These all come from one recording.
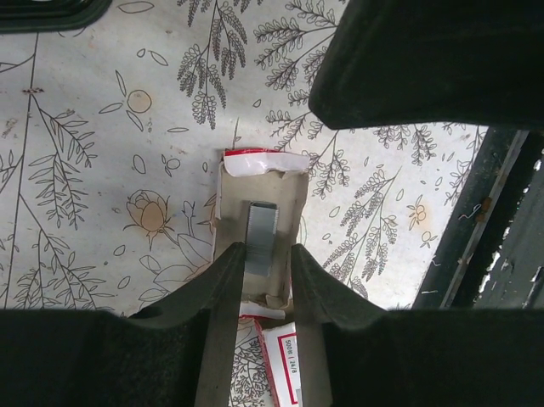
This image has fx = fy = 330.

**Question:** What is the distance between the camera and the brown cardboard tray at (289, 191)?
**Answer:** It's 15.7 cm away.

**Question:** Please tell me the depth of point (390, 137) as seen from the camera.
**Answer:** Depth: 16.3 cm.

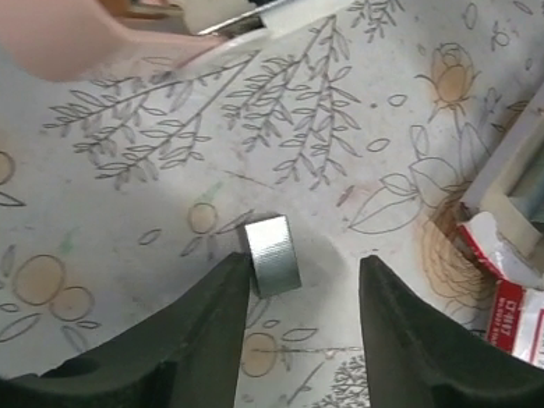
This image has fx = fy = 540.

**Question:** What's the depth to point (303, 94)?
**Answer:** Point (303, 94) sits about 15.7 cm away.

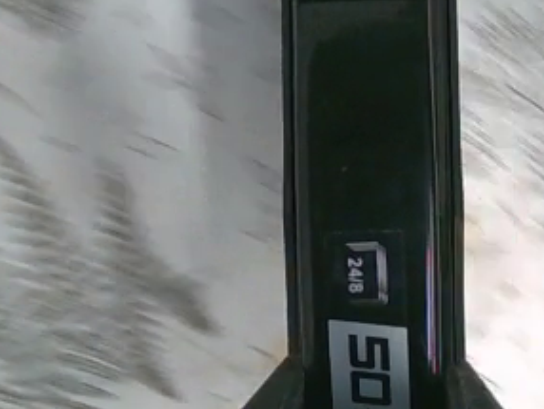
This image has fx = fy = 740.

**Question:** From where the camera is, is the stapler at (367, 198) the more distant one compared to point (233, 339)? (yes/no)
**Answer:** No.

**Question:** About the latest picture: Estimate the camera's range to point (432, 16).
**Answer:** 12.6 cm from the camera.

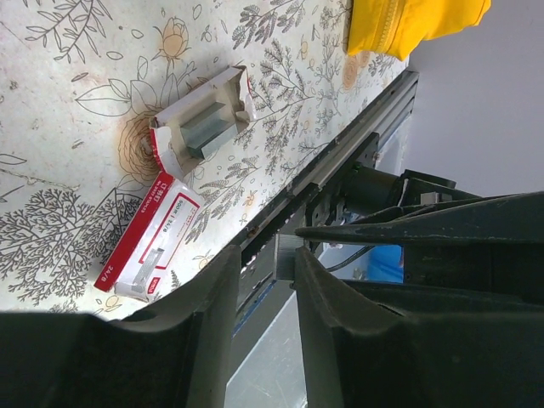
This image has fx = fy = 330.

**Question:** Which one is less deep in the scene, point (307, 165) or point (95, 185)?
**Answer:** Point (95, 185), it seems.

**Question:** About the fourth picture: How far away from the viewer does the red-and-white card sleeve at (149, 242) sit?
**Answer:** That's 17.3 cm.

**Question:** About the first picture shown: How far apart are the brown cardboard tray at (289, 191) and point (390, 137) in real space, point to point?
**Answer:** Estimated: 5.8 cm.

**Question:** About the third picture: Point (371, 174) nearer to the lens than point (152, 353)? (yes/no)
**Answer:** Yes.

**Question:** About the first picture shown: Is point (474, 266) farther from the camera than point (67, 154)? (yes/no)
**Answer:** Yes.

